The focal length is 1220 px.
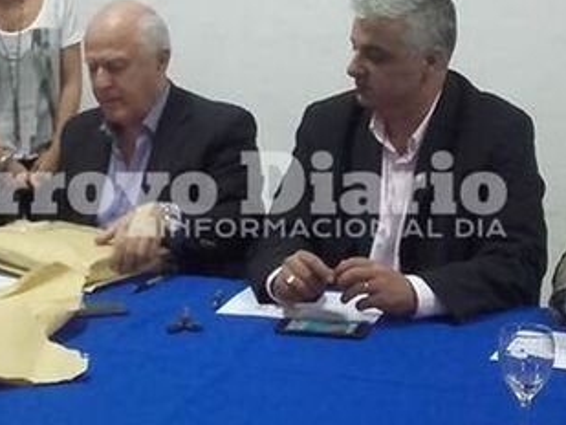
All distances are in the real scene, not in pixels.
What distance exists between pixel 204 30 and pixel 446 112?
1.47 metres

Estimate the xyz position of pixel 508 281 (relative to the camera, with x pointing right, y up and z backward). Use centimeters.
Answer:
(38, -12, -209)

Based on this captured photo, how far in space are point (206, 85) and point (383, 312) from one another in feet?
5.99

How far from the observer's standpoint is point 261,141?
12.0 feet

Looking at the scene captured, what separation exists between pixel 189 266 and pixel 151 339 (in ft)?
2.05

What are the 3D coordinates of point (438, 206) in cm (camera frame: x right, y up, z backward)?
(29, 1, -230)

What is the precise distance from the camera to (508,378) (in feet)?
4.96

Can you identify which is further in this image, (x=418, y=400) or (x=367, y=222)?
(x=367, y=222)

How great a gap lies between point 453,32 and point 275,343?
79 cm

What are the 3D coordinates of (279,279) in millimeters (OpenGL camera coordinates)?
(-7, -112, -2040)

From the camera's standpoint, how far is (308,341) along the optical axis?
1875mm

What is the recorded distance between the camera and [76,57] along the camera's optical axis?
3582 mm

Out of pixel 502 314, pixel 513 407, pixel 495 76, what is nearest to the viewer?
pixel 513 407

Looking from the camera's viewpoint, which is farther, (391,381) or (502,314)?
(502,314)

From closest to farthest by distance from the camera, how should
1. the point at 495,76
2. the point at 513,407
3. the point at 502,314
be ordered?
the point at 513,407
the point at 502,314
the point at 495,76

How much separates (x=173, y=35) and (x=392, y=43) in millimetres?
1557

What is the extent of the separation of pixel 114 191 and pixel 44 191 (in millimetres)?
270

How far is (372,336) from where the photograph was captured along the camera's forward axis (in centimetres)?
191

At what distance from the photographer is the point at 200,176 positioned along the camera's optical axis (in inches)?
103

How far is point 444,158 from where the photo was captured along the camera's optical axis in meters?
2.31

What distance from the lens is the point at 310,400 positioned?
1.61m

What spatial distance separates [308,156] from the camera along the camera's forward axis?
2.44 meters
